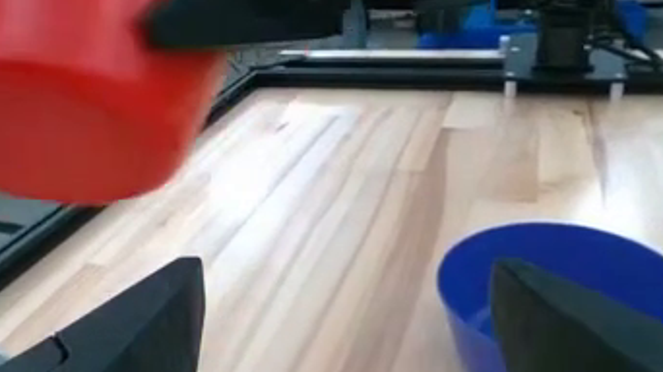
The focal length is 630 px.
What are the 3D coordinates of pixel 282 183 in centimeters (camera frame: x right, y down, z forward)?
(-4.4, -0.3, 54.7)

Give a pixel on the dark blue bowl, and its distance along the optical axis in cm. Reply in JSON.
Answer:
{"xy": [599, 266], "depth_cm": 34.6}

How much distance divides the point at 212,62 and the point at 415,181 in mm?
342

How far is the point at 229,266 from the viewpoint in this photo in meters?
0.43

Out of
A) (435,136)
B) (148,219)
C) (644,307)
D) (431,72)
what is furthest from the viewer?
(431,72)

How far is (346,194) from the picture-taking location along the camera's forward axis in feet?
1.70

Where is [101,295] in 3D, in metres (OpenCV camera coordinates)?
(-0.153, 0.073, 0.408)

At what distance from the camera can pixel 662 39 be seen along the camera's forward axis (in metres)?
3.35

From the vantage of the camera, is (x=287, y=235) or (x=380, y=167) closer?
(x=287, y=235)

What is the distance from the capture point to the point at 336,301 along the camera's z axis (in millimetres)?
388

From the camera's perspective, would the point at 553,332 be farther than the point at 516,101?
No

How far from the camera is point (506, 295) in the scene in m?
0.10

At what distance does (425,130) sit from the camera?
24.93 inches

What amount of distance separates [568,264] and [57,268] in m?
0.34

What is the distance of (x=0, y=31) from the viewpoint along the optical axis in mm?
165

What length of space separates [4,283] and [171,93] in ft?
1.01

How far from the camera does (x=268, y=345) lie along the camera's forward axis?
352 millimetres

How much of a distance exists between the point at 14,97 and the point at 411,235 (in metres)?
0.32
